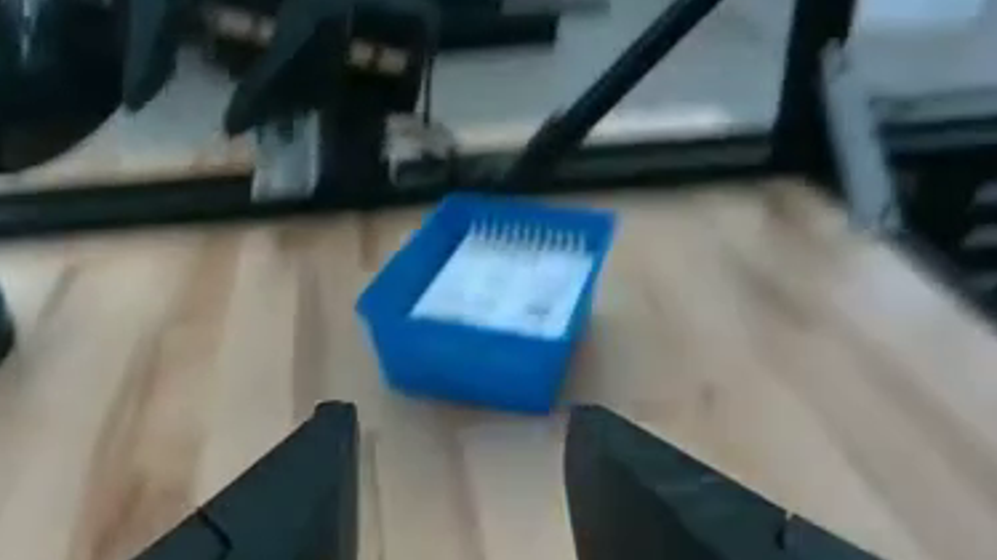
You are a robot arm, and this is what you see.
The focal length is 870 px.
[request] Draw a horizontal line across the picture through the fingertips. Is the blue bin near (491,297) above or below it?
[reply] Above.
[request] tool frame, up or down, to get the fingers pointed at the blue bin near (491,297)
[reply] Down.
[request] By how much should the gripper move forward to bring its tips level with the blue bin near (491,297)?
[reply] 35.8 centimeters.
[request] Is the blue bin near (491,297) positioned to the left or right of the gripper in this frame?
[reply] Right.
